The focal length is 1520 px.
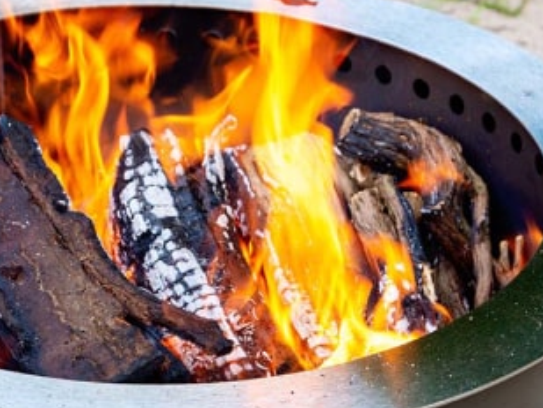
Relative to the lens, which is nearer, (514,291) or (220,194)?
(514,291)

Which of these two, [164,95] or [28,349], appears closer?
[28,349]

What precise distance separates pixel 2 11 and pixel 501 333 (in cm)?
115

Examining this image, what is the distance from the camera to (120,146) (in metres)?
2.81

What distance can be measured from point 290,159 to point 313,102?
0.48 feet

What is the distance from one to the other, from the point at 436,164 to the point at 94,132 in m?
0.68

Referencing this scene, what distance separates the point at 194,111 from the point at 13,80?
366 mm

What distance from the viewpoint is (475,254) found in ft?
8.51

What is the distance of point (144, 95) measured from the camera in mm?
2903

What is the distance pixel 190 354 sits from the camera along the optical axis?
230 cm

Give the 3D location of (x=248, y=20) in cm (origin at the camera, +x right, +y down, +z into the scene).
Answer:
(-4, -33, 277)

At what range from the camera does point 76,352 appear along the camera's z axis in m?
2.19

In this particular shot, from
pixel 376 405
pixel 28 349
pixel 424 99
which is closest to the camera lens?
pixel 376 405

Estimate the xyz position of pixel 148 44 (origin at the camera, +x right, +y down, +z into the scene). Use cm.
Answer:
(-23, -30, 283)

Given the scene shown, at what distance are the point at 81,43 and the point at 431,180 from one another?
0.69 m

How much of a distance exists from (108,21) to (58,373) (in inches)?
32.4

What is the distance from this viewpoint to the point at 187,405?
73.1 inches

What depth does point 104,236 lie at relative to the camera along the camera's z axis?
272 cm

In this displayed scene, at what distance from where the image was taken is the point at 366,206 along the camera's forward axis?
104 inches

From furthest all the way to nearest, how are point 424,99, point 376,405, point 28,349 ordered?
point 424,99 > point 28,349 > point 376,405

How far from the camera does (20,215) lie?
244 cm

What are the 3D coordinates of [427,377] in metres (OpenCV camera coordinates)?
(0.19, 0.22, 1.93)
